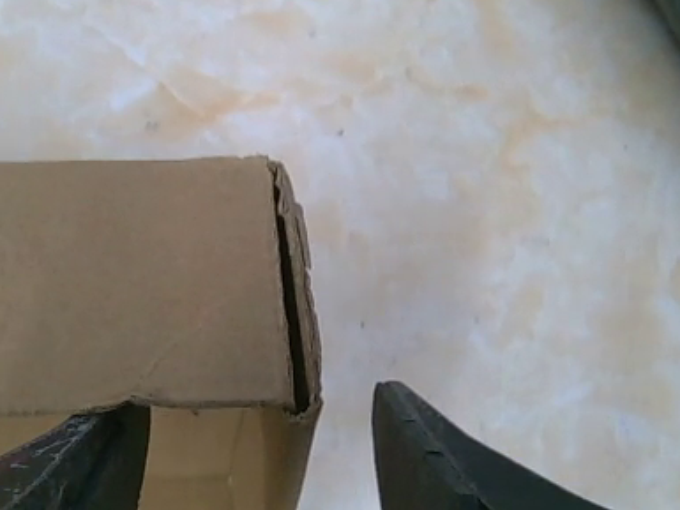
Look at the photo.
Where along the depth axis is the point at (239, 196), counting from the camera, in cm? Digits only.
14.0
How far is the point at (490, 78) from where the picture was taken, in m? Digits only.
0.351
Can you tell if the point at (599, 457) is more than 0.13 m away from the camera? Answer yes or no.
Yes
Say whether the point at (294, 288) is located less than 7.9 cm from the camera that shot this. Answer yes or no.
No
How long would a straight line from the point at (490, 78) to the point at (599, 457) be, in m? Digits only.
0.186
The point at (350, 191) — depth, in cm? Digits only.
32.5
